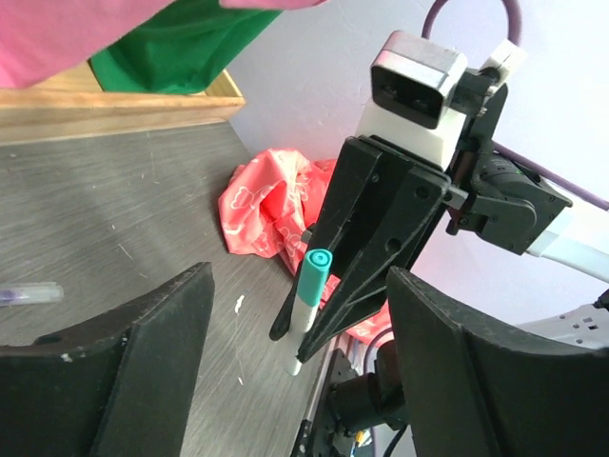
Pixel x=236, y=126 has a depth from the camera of 0.71 m.
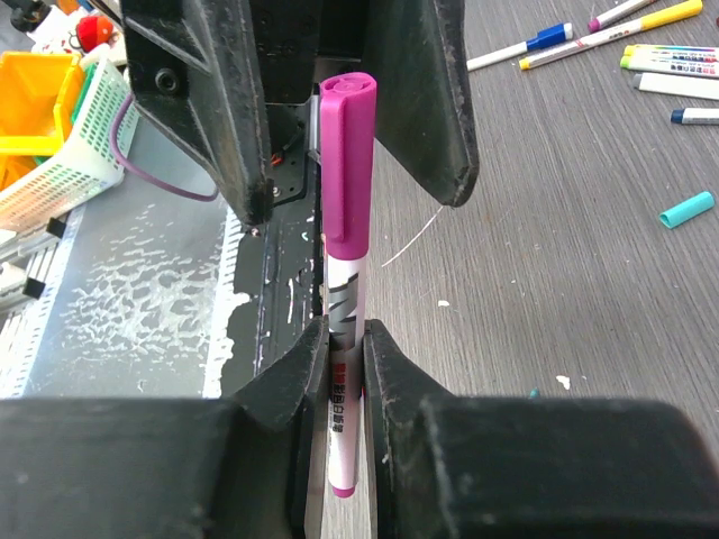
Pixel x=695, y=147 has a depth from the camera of 0.32 m.
